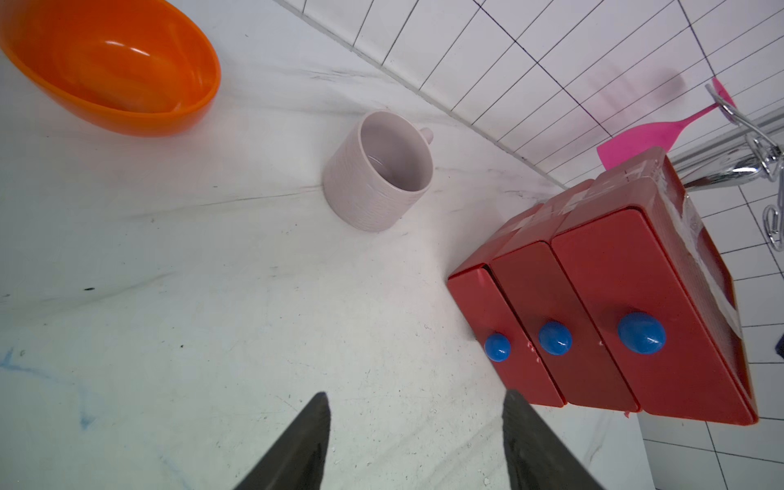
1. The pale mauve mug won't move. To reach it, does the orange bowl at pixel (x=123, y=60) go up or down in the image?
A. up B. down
B
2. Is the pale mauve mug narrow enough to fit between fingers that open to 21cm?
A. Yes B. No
A
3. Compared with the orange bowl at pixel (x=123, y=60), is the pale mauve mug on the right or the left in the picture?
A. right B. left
A
